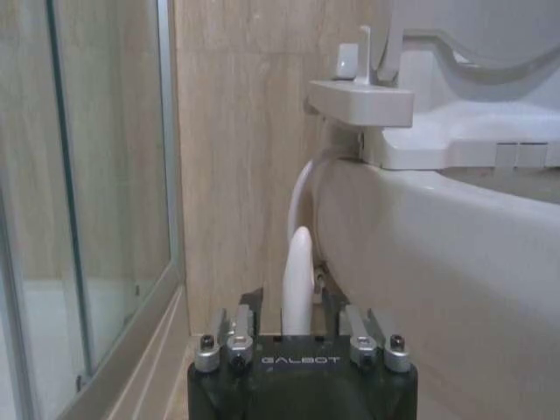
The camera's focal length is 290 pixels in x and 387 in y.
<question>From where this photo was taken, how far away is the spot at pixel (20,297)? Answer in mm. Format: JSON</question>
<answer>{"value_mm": 336}</answer>
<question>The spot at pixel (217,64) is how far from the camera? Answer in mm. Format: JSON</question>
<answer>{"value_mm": 675}</answer>
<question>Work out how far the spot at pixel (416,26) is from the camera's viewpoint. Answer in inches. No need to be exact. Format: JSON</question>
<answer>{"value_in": 16}</answer>
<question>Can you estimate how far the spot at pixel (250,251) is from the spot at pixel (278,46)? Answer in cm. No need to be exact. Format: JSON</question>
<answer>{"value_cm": 38}</answer>
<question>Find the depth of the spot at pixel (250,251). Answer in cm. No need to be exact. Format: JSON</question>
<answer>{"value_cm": 73}</answer>
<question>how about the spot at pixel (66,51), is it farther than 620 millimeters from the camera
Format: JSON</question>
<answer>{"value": false}</answer>
